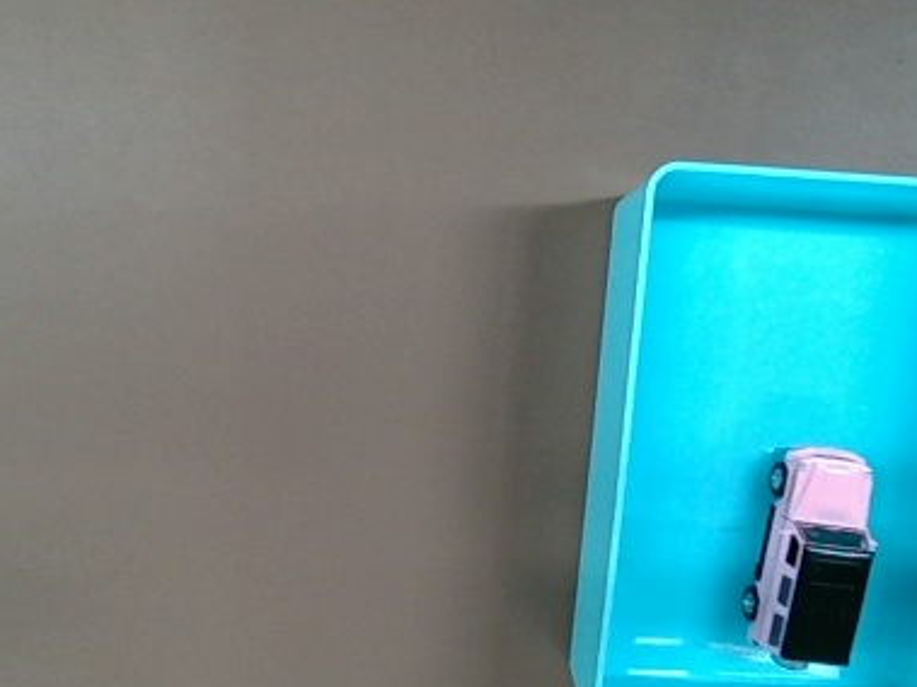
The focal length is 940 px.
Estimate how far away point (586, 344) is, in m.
0.565
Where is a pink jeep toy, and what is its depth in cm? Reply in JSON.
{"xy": [802, 608], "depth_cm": 53.6}
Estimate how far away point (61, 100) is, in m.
0.539
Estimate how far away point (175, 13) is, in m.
0.533
